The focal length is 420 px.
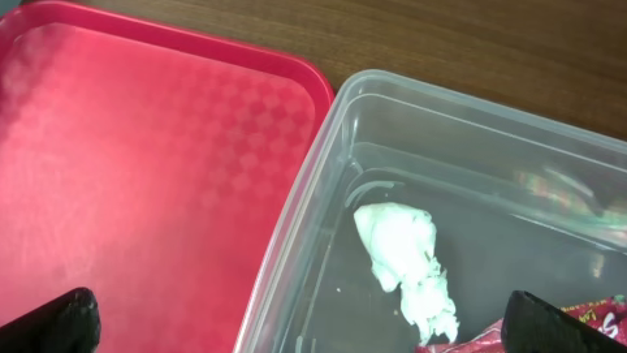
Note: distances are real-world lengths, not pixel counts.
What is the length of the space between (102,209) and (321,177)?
0.583ft

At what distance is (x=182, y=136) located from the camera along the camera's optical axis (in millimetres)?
318

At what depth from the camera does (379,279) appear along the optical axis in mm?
266

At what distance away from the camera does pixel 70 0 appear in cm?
36.6

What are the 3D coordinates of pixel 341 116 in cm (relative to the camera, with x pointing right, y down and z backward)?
(1.4, -3.1, -21.5)

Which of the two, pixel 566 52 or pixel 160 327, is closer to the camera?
pixel 160 327

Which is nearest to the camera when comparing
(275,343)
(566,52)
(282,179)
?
(275,343)

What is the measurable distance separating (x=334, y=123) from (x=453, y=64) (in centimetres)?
18.3

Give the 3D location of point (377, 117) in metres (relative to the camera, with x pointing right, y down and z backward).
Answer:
(0.039, -0.036, -0.257)

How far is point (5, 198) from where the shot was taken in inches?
11.79

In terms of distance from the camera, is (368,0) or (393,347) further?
(368,0)

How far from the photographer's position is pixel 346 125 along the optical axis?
0.773 ft

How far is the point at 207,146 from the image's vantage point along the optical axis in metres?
0.315

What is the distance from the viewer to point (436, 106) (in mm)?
223

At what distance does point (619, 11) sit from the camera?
36.8 centimetres

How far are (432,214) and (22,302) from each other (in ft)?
0.925

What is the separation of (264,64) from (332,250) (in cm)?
15.5

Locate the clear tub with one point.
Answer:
[318, 246]
